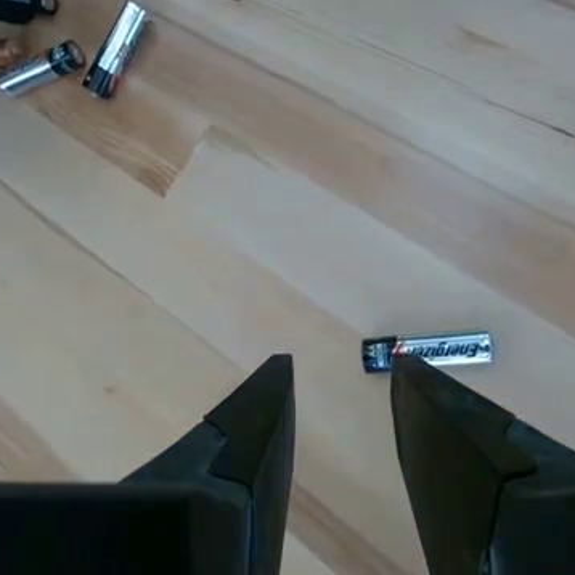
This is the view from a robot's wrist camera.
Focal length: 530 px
1. In which horizontal direction must the small battery at x=116, y=52 be translated to be centred in the frame?
Options: right | left
right
2. Relative to the black-and-copper battery at x=45, y=68, is the gripper on the right or the left in this photo?
Options: right | left
right
3. down or up in the image to bring the gripper closer to the small battery at x=116, y=52?
Options: up | down
up
